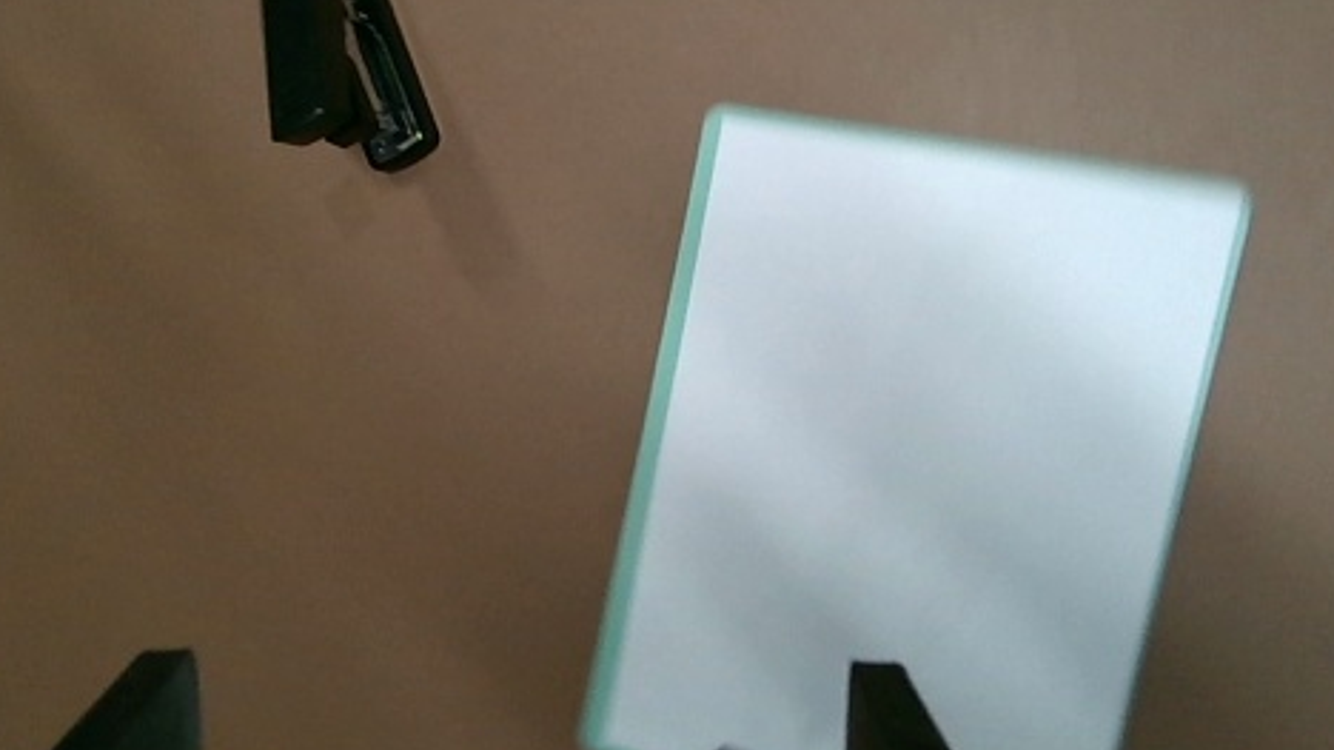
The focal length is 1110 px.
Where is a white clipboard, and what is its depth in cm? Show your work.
Position in the image: (936, 357)
Endpoints: (645, 431), (1170, 539)
Span in pixels = √((1170 − 645)² + (539 − 431)²) = 536 px
True span ≈ 22.1 cm
Depth = focal length × true span / span in pixels = 1110 × 22.1 / 536 = 45.8 cm
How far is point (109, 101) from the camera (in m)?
0.640
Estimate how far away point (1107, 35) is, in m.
0.438
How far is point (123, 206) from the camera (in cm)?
63.6
